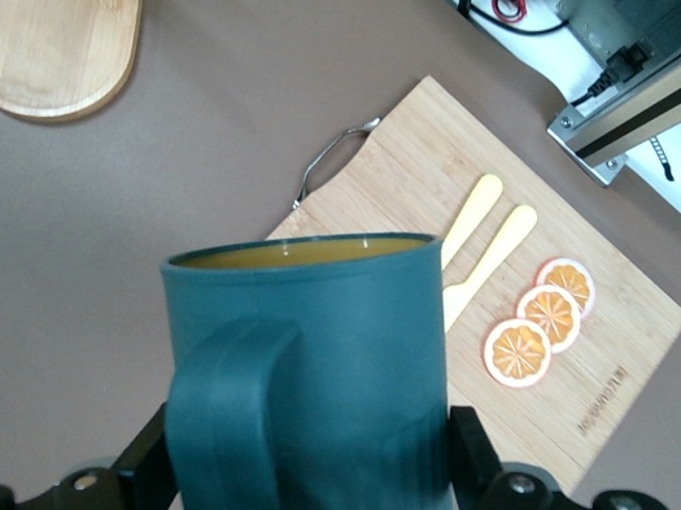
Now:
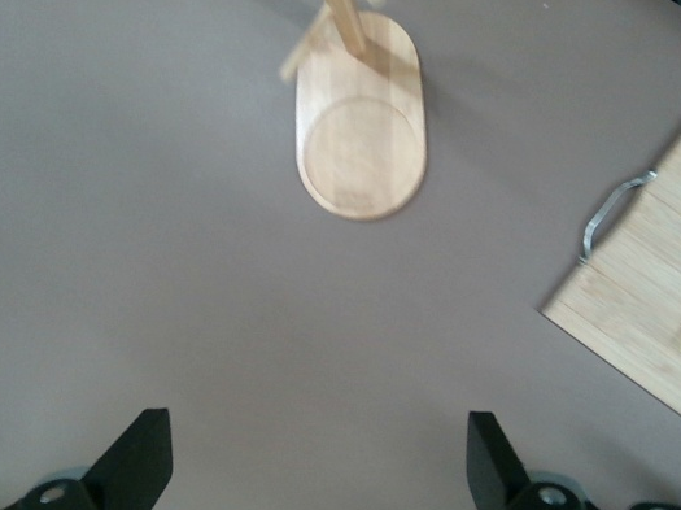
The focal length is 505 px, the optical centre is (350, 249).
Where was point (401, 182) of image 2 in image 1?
[94, 83]
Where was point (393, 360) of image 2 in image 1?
[38, 307]
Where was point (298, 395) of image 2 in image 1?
out of view
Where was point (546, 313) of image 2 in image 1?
hidden
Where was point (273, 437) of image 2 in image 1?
out of view
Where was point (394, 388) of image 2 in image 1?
[31, 347]
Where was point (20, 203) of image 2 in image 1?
out of view
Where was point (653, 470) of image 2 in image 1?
hidden
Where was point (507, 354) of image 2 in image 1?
hidden
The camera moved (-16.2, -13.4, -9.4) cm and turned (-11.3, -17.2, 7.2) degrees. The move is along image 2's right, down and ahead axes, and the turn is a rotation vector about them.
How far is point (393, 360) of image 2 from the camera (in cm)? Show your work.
Match in image 1: (38, 307)
Lens distortion: small
Corrected for the turn = (38, 307) rotated by (11.3, 17.2, -7.2) degrees = (223, 231)
Disparity in x = 223 − 393 = -170 px
Pixels from centre = 223 − 350 = -127 px
Depth = (focal length × move right − pixels from centre × move ahead) ÷ disparity = (505 × (-16.2) − (-127) × (-9.4)) ÷ (-170) = (-8181 − 1193.8) ÷ (-170) = -9374.8 ÷ (-170) = 55.1 cm
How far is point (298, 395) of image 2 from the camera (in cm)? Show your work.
Match in image 1: out of view, so can't triangulate
Depth ≈ 55.7 cm
